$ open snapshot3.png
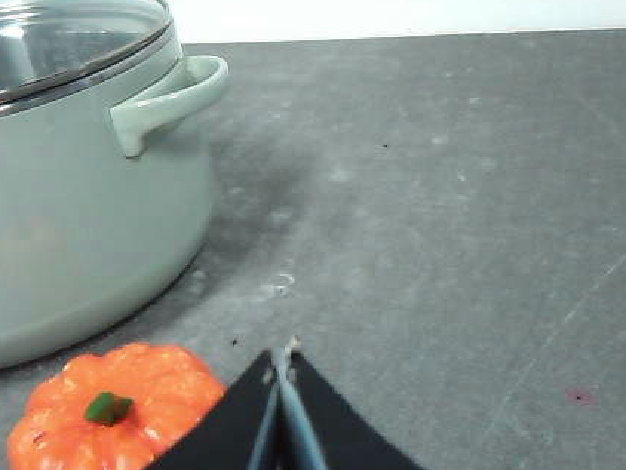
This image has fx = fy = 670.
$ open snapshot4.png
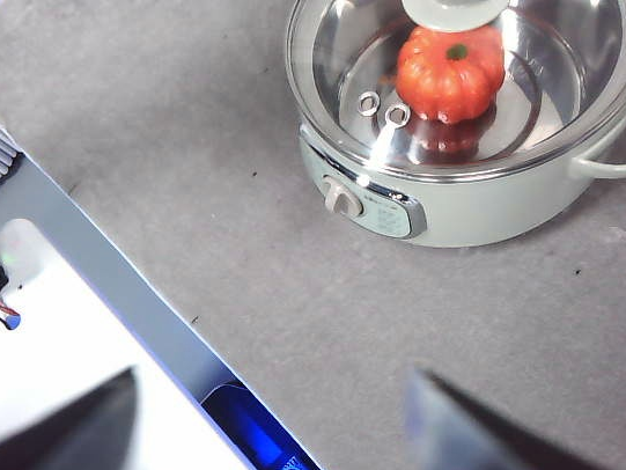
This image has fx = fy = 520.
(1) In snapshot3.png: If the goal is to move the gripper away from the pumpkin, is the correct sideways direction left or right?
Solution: right
